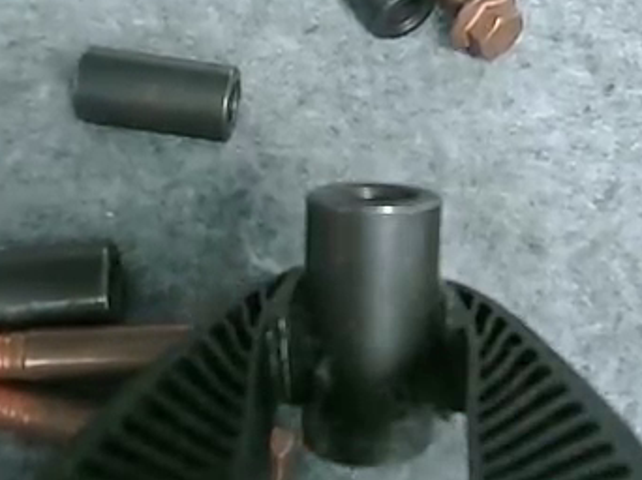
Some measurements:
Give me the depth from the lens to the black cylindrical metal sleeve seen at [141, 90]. About 7.2 inches.
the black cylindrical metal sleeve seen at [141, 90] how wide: It's about 0.6 inches across.
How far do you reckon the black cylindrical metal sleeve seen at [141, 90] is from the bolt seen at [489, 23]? That's roughly 3.3 inches.
